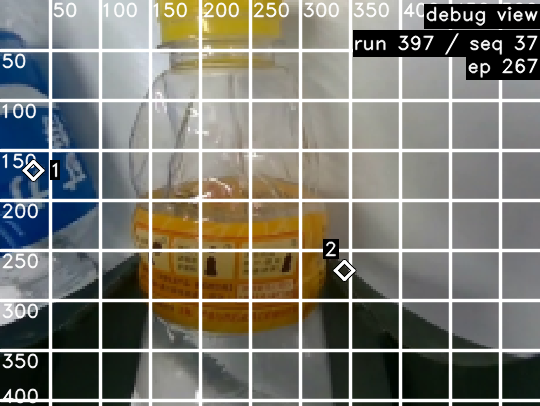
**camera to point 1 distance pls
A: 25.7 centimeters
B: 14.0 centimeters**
B

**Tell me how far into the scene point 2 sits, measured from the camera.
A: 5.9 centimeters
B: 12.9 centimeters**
B

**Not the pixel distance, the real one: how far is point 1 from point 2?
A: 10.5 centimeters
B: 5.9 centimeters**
A

